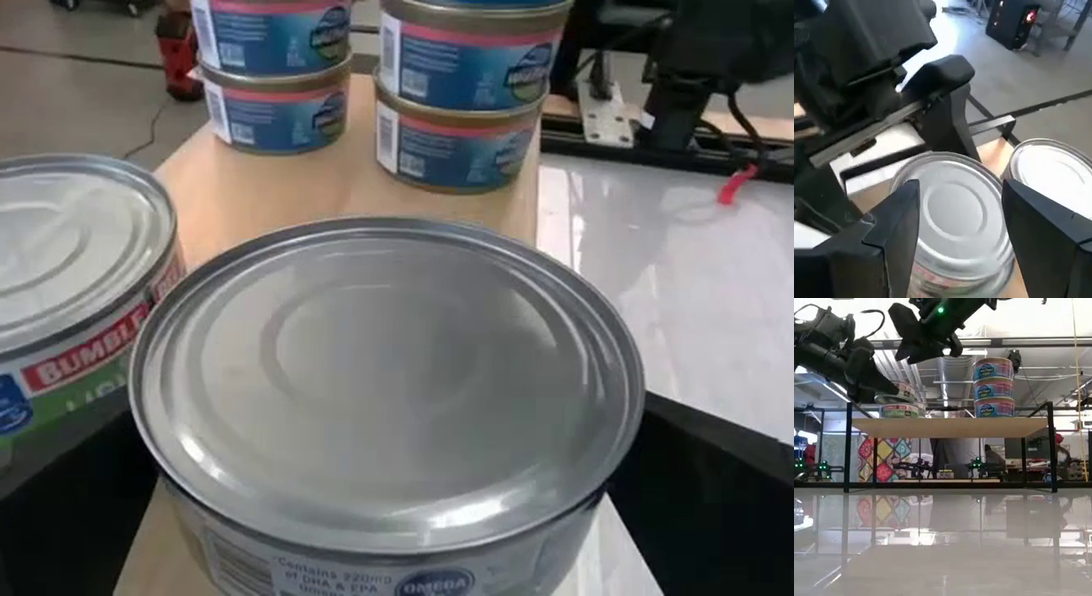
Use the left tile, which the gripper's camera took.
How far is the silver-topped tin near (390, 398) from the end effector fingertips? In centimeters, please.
2.5
